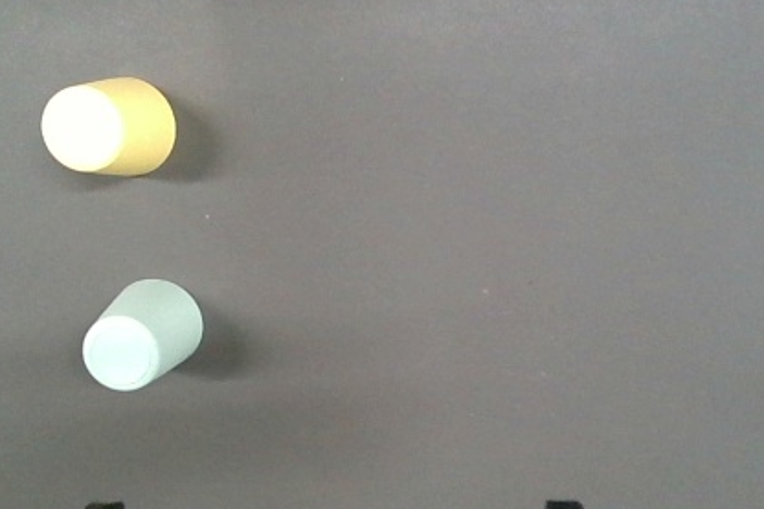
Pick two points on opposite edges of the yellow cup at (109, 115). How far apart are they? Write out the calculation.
True span ≈ 6.9 cm
Endpoints: (109, 79), (109, 173)
Span in the image = 173 − 79 = 94 px
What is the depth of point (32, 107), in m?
0.552
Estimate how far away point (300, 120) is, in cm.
55.0
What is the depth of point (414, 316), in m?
0.584
